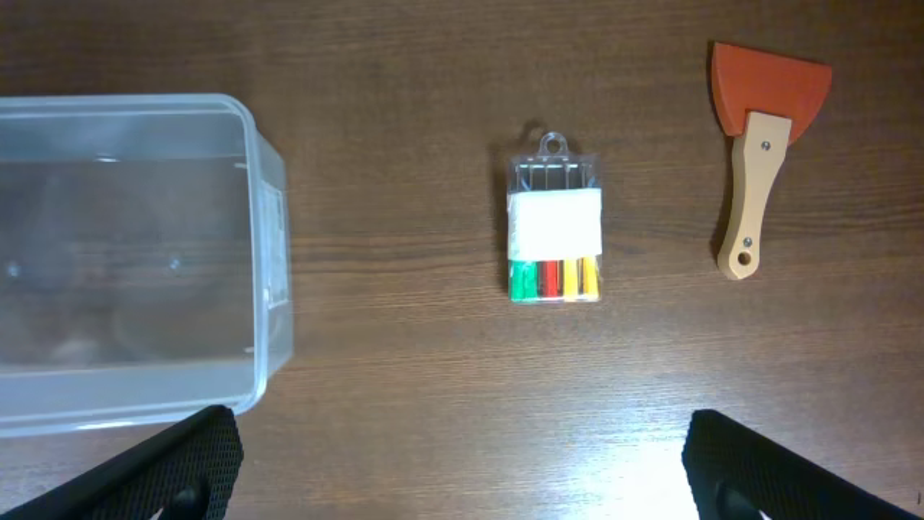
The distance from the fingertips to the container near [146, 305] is 36cm.
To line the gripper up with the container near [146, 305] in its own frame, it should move 24cm to the left and 11cm down.
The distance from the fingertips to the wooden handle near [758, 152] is 37cm.
